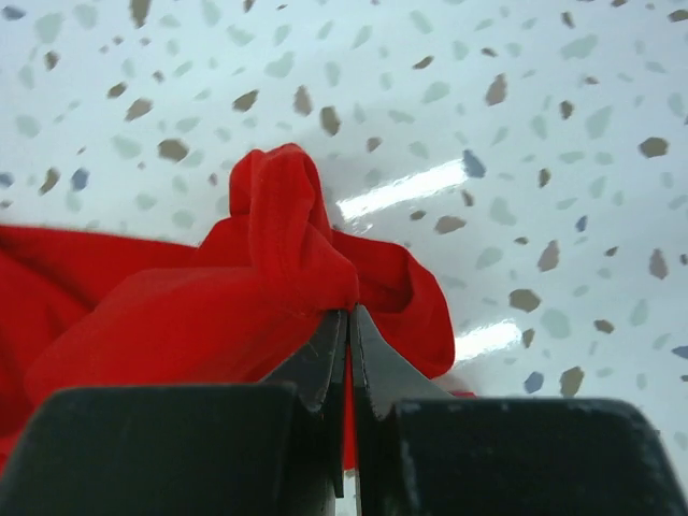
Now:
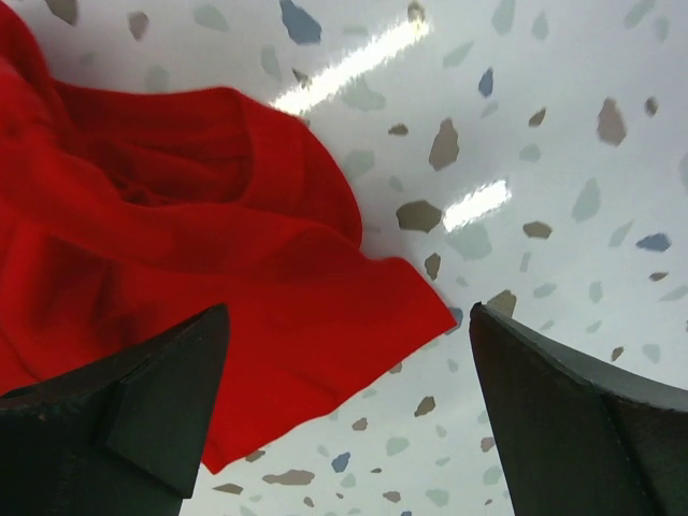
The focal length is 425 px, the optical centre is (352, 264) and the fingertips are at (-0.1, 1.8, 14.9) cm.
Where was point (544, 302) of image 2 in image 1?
[604, 381]
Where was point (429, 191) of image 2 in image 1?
[533, 285]
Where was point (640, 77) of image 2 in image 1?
[678, 240]
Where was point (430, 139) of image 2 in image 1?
[540, 250]
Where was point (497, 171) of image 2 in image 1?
[581, 280]
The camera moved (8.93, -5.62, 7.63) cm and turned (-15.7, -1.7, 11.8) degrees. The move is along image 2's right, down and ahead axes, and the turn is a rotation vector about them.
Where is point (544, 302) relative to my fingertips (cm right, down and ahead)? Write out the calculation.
In image 1: (604, 381)
Lens distortion: small
Corrected for the turn = (604, 381) rotated by (15.7, 1.7, -11.8) degrees = (623, 209)
Shift in y = 209 − 302 = -93 px
Pixels from centre = 209 − 264 = -55 px
Depth = (focal length × move down − pixels from centre × move ahead) / shift = (425 × (-5.62) − (-55) × 7.63) / (-93) = (-2388.5 − (-419.65)) / (-93) = -1968.85 / (-93) = 21.2 cm
Right of the camera = (x − centre x) × depth / focal length = (544 − 352) × 21.2 / 425 = 9.6 cm
Down from the camera = (y − centre y) × depth / focal length = (302 − 264) × 21.2 / 425 = 1.9 cm
Offset = (right, down, depth) − fingertips = (9.6, 1.9, 21.2) − (-0.1, 1.8, 14.9) = (9.7, 0.1, 6.3) cm
Between the fingers? no
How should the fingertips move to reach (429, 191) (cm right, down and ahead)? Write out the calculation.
In image 1: (533, 285)
Lens distortion: small
Corrected for the turn = (533, 285) rotated by (15.7, 1.7, -11.8) degrees = (543, 126)
Shift in x = 543 − 429 = 114 px
Pixels from centre = 543 − 352 = 191 px
Depth = (focal length × move right − pixels from centre × move ahead) / shift = (425 × 8.93 − 191 × 7.63) / 114 = (3795.25 − 1457.33) / 114 = 2337.92 / 114 = 20.5 cm
Right of the camera = (x − centre x) × depth / focal length = (429 − 352) × 20.5 / 425 = 3.7 cm
Down from the camera = (y − centre y) × depth / focal length = (191 − 264) × 20.5 / 425 = -3.5 cm
Offset = (right, down, depth) − fingertips = (3.7, -3.5, 20.5) − (-0.1, 1.8, 14.9) = (3.8, -5.3, 5.6) cm
Between the fingers? no
